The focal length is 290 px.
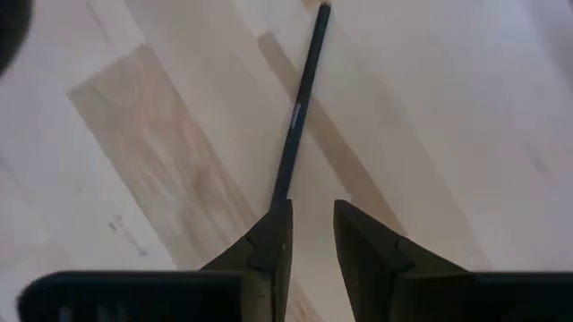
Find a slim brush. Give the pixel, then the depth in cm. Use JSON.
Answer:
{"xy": [300, 117], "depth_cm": 13.8}

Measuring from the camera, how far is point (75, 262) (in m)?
0.14

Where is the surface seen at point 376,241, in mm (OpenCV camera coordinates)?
(22, 19, 72)

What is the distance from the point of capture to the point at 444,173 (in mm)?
142

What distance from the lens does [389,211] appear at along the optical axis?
0.14 meters

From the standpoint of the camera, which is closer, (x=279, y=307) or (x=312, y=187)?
(x=279, y=307)

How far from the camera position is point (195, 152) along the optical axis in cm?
14.0

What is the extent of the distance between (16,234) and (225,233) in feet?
0.33

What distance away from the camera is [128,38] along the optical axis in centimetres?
13.6

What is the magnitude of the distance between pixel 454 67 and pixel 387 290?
122 millimetres

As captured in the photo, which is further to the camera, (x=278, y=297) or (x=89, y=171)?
(x=89, y=171)

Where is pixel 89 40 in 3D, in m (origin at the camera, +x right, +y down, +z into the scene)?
(-0.095, -0.058, 0.136)

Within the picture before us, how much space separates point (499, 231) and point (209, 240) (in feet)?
0.48

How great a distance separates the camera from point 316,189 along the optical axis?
0.14m

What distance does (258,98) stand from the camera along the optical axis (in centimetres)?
13.9

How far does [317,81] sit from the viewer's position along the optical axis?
5.46 inches

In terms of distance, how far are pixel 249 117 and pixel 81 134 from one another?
82 mm

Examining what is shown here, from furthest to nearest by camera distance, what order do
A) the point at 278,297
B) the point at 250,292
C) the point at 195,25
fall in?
the point at 195,25 > the point at 278,297 > the point at 250,292
